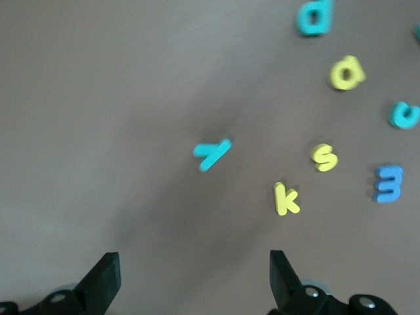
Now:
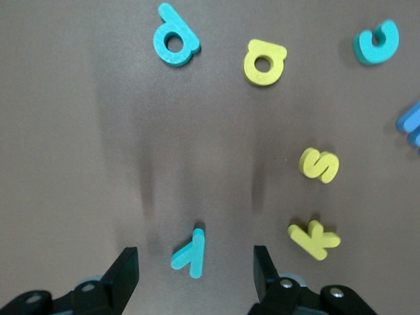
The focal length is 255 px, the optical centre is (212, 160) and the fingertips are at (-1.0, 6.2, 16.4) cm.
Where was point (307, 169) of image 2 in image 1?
[317, 154]
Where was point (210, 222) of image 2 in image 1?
[237, 143]
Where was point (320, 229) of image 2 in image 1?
[294, 196]
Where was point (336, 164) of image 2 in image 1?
[334, 164]
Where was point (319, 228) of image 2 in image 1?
[294, 195]
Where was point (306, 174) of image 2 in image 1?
[314, 156]
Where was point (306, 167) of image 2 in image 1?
[317, 152]
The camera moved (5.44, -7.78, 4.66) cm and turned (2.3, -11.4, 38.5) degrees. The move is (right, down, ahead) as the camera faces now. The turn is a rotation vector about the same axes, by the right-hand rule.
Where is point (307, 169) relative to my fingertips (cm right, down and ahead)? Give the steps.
In image 1: (317, 154)
Lens distortion: small
With the camera's turn undone = (317, 154) rotated by (-2.3, 11.4, -38.5) degrees = (351, 76)
Disparity in y = 76 - 169 = -93 px
Pixels from centre = 76 - 160 = -84 px
Depth = (focal length * move down - pixels from centre * move ahead) / disparity = (255 * (-7.78) - (-84) * 4.66) / (-93) = (-1983.9 - (-391.44)) / (-93) = -1592.46 / (-93) = 17.1 cm
Right of the camera = (x - centre x) * depth / focal length = (307 - 212) * 17.1 / 255 = 6.4 cm
Down from the camera = (y - centre y) * depth / focal length = (169 - 160) * 17.1 / 255 = 0.6 cm
Offset = (right, down, depth) - fingertips = (6.4, 0.6, 17.1) - (-1.0, 6.2, 16.4) = (7.4, -5.6, 0.7) cm
Would the fingertips close on that exact spot? no
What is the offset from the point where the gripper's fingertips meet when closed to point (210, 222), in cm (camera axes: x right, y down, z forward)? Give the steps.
In image 1: (237, 143)
Lens distortion: small
With the camera's turn undone = (237, 143) rotated by (-2.3, 11.4, -38.5) degrees = (272, 123)
Disparity in y = 123 - 222 = -99 px
Pixels from centre = 123 - 160 = -37 px
Depth = (focal length * move down - pixels from centre * move ahead) / disparity = (255 * (-7.78) - (-37) * 4.66) / (-99) = (-1983.9 - (-172.42)) / (-99) = -1811.48 / (-99) = 18.3 cm
Right of the camera = (x - centre x) * depth / focal length = (210 - 212) * 18.3 / 255 = -0.1 cm
Down from the camera = (y - centre y) * depth / focal length = (222 - 160) * 18.3 / 255 = 4.4 cm
Offset = (right, down, depth) - fingertips = (-0.1, 4.4, 18.3) - (-1.0, 6.2, 16.4) = (0.9, -1.8, 1.9) cm
Would the fingertips close on that exact spot? no
